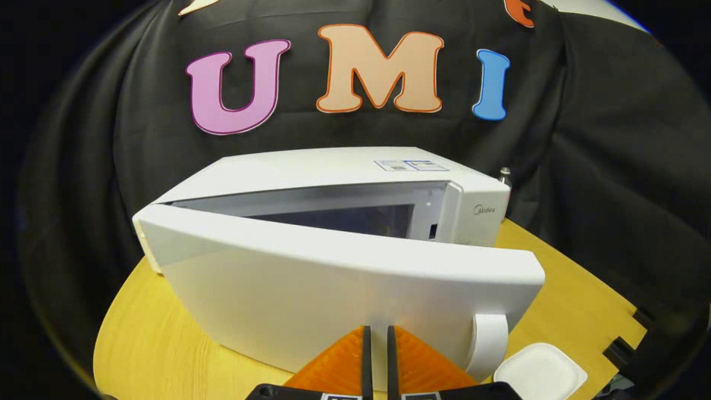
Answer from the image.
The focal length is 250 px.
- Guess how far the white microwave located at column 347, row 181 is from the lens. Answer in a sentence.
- The camera is separated from the white microwave located at column 347, row 181 by 24.0 cm.
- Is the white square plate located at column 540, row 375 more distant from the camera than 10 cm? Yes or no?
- yes
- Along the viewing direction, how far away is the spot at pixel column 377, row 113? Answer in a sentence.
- The estimated depth of the spot at pixel column 377, row 113 from the camera is 60.9 cm.
